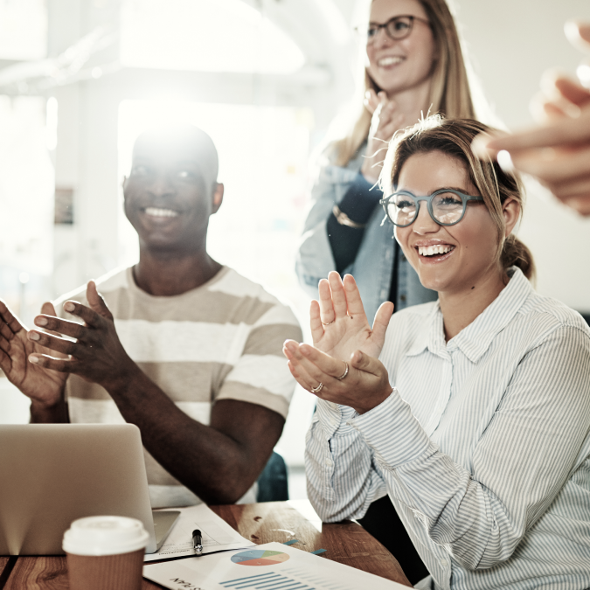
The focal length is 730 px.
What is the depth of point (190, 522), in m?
1.139
